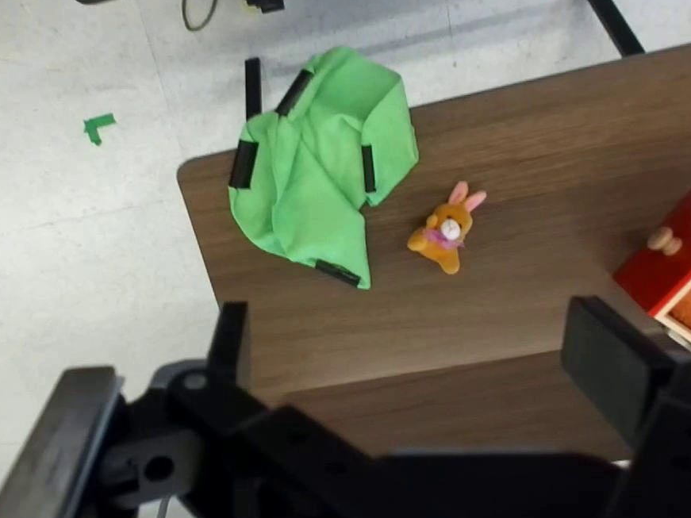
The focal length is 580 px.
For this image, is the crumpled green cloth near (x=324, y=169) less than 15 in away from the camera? nope
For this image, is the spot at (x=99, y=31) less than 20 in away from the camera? nope
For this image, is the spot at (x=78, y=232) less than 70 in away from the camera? yep
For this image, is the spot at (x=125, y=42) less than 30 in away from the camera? nope
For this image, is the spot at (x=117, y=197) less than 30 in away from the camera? nope
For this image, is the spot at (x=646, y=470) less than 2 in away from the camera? nope
